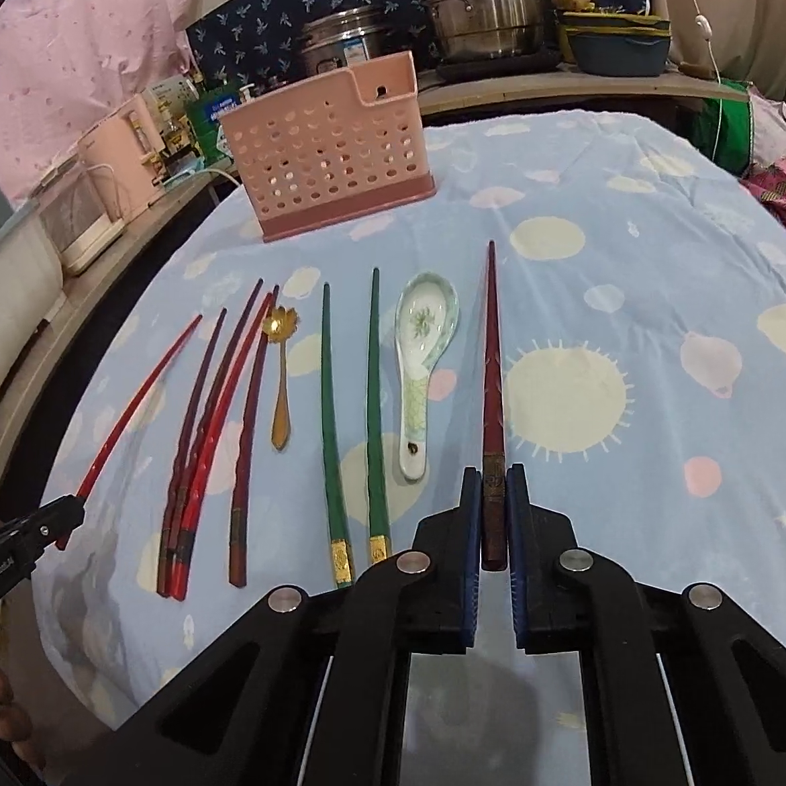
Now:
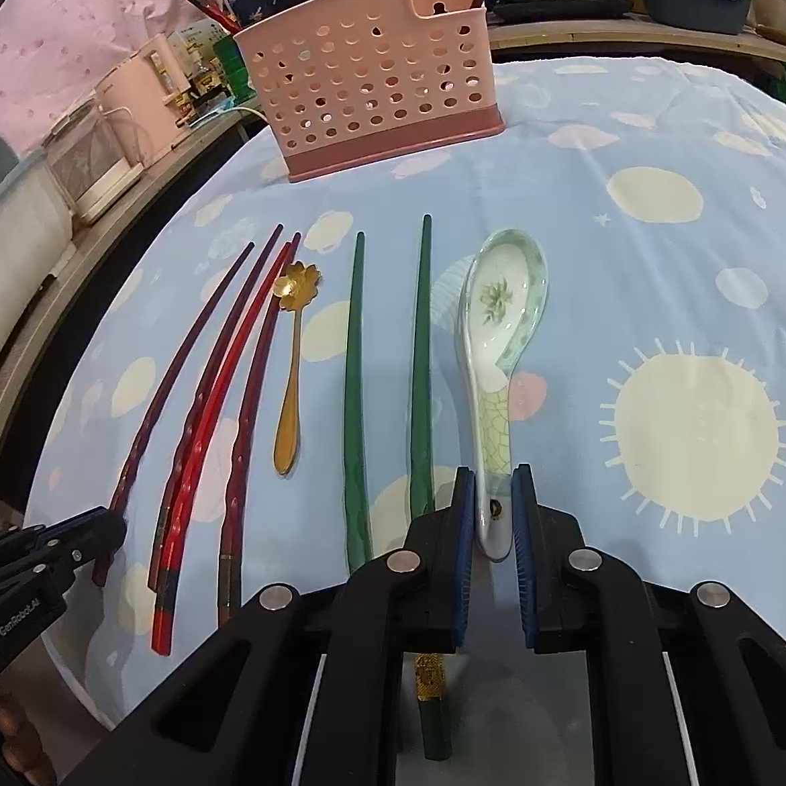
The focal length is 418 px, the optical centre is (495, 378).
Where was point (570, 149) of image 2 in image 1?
[485, 208]
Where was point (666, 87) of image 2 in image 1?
[578, 140]
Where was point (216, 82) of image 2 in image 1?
[185, 141]
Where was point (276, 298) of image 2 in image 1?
[265, 334]
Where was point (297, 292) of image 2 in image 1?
[281, 329]
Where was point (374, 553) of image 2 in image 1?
[344, 490]
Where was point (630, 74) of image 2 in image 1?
[549, 131]
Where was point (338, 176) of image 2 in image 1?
[305, 237]
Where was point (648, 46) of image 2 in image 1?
[572, 98]
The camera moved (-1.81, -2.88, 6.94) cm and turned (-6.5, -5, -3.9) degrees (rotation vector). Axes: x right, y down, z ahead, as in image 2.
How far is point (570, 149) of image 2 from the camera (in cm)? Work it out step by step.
Match in image 1: (485, 208)
Lens distortion: too large to triangulate
Estimated depth ~ 24.0 cm
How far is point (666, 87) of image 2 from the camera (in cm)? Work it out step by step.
Match in image 1: (578, 140)
Lens distortion: too large to triangulate
Estimated depth ~ 32.5 cm
